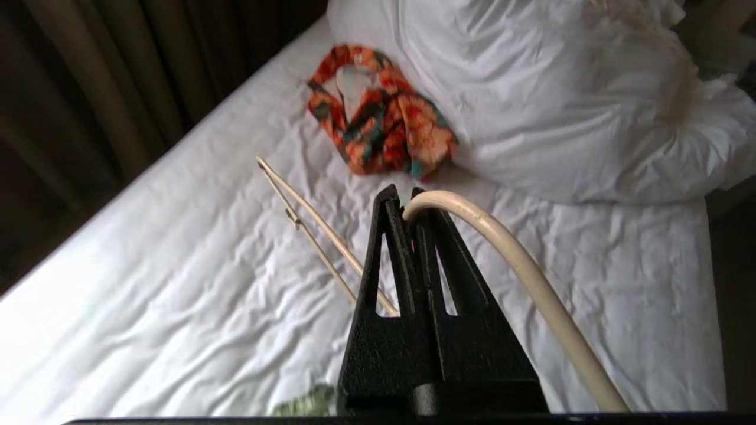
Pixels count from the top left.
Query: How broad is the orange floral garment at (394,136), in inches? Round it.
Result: 9
